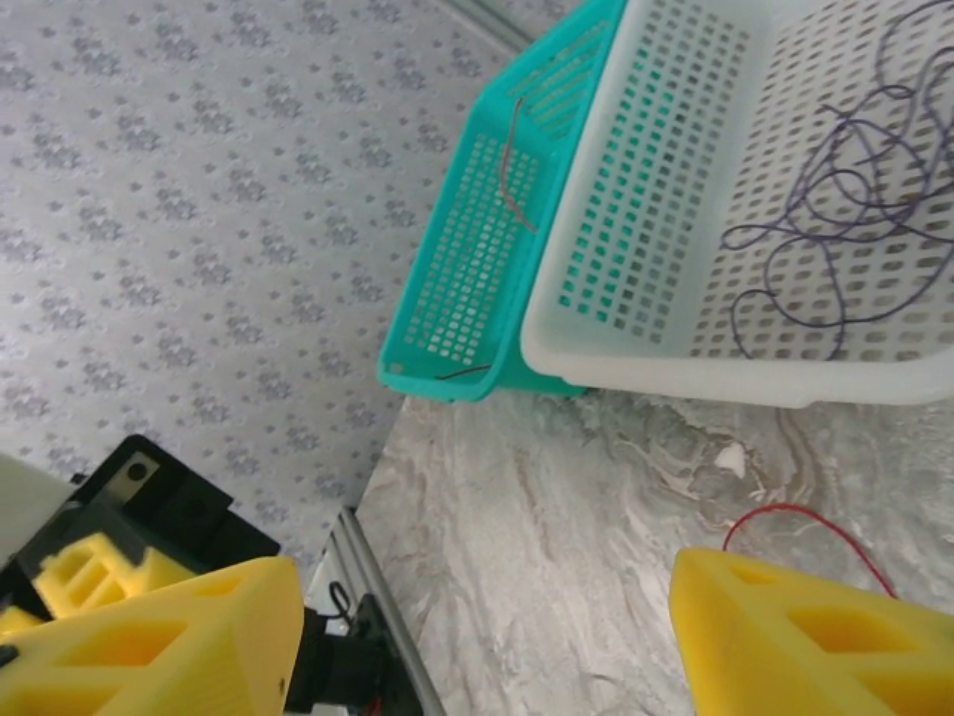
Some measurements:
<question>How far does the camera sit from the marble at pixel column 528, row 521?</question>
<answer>about 47.7 cm</answer>
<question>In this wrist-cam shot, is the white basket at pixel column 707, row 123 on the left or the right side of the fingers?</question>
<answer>right</answer>
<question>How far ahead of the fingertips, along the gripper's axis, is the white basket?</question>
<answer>about 37.5 cm</answer>
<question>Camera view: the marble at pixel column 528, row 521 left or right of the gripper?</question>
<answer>right</answer>
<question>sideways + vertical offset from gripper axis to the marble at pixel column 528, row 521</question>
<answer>right: 4.1 cm, down: 25.2 cm</answer>
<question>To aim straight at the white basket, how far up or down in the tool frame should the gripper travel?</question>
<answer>up: 4.8 cm</answer>
